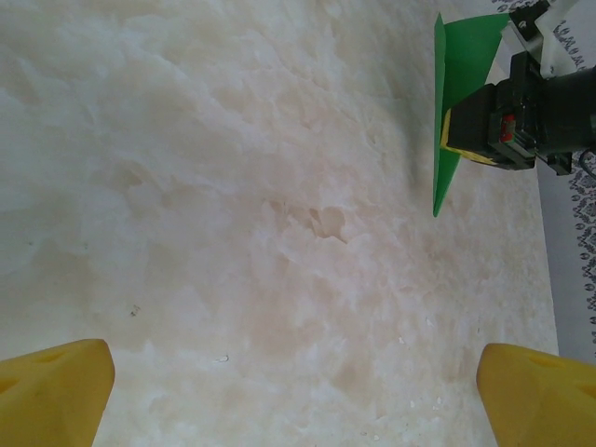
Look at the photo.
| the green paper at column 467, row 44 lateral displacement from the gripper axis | 6.7 in to the right |
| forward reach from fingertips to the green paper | 13.1 in |
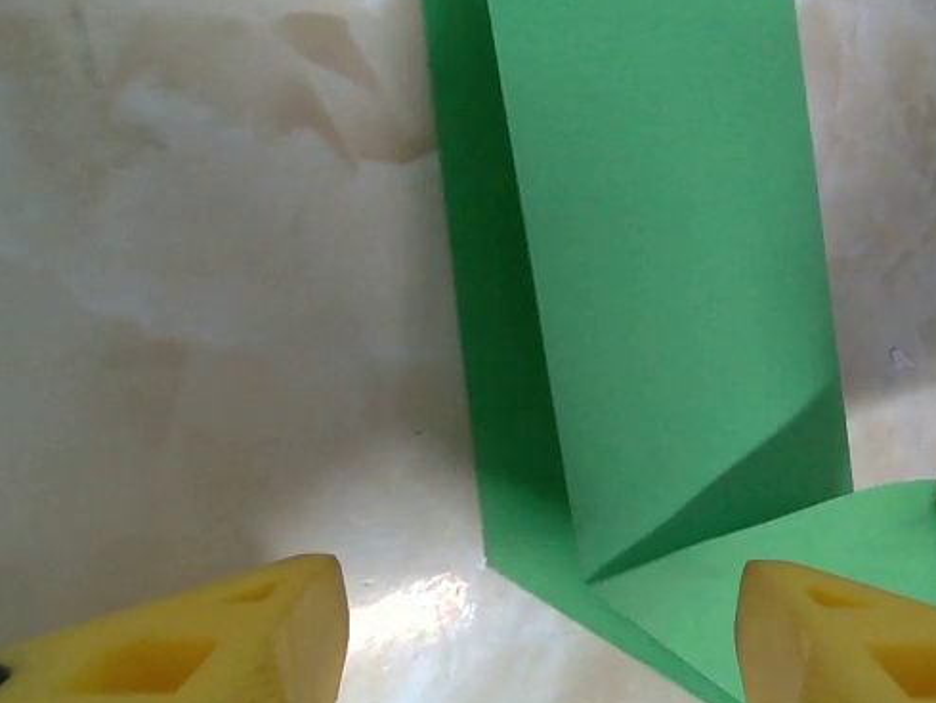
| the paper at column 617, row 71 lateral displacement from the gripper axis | 0.5 in to the right |
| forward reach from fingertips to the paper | 2.4 in |
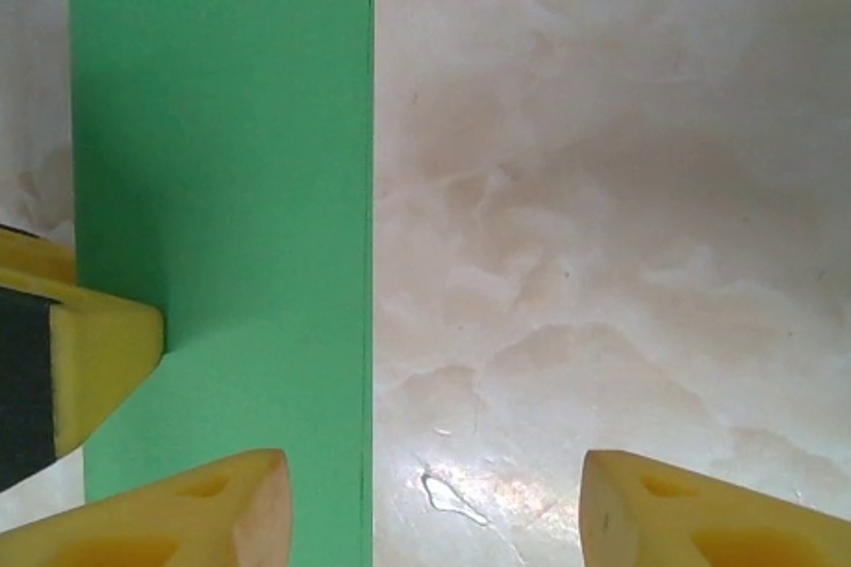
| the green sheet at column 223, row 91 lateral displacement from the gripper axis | 2.1 in to the left |
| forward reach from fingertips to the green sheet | 4.4 in |
